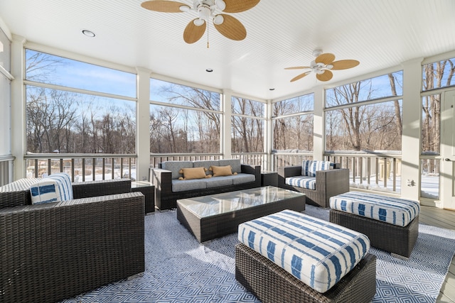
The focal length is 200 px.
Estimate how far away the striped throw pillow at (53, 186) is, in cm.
139.3
